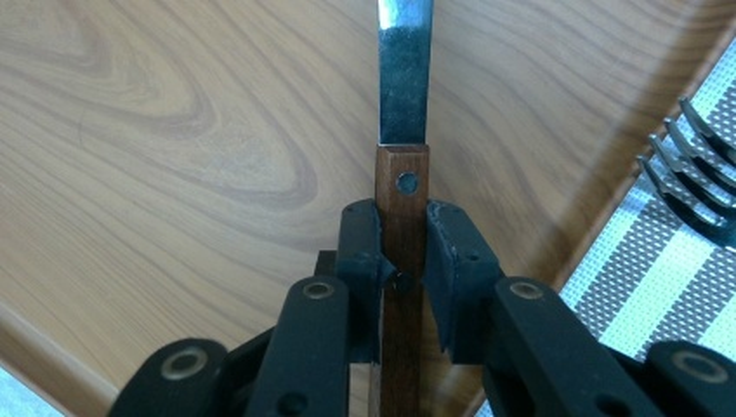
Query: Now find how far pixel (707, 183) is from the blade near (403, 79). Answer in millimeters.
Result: 96 millimeters.
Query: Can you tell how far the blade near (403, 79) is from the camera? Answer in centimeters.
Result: 8.5 centimeters.
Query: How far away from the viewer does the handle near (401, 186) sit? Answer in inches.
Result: 3.5 inches.
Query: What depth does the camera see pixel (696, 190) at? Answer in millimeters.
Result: 109 millimeters.
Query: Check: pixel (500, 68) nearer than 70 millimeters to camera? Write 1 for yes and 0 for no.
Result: 0
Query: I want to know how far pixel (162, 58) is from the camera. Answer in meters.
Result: 0.135 meters.
